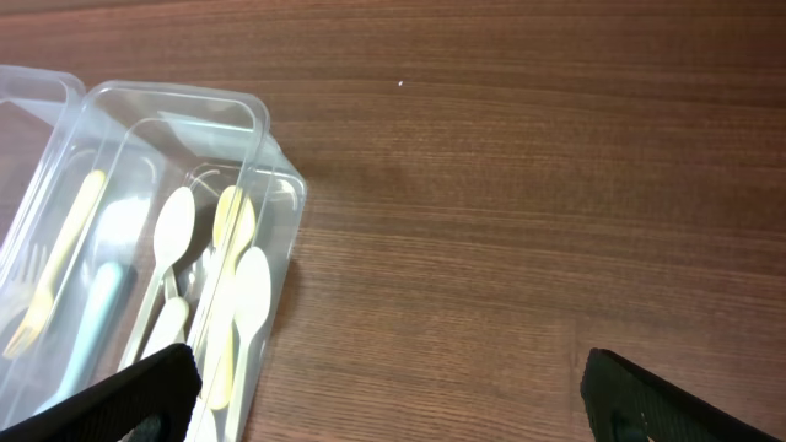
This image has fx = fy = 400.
I need to know whether the container seen at (167, 136) is less than 10 cm from the hand's fingertips. Format: JSON

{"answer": false}

Please say if the spoon seen at (178, 210) is on the left or right of the tool. Format: JSON

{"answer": "left"}

What is the forward (approach-axis) distance from the jaw tips to the yellow utensil seen at (42, 302)? [centimeters] Format: JSON

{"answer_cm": 18.8}

